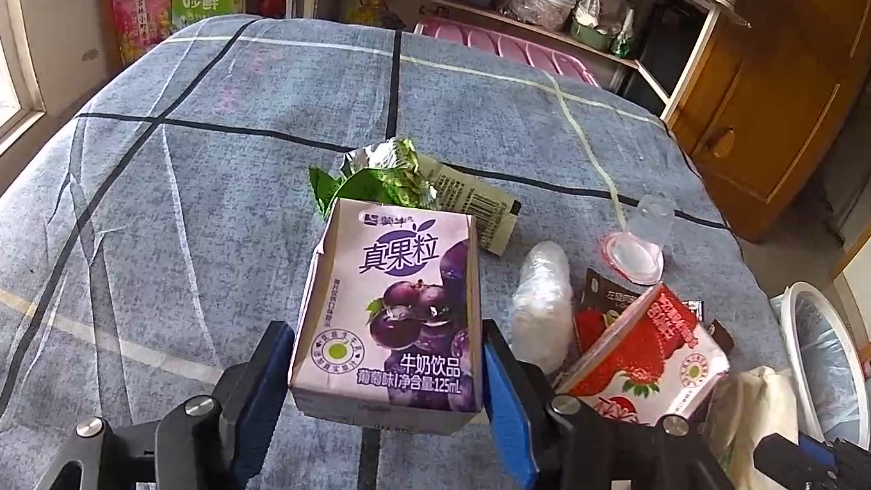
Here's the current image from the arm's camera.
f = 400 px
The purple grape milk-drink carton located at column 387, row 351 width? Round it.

I'd say 5 centimetres.

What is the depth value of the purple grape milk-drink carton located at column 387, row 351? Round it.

Roughly 10 centimetres.

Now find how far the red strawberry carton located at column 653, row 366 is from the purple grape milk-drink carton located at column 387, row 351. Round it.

It's about 10 centimetres.

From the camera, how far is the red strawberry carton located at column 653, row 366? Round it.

It's about 11 centimetres away.

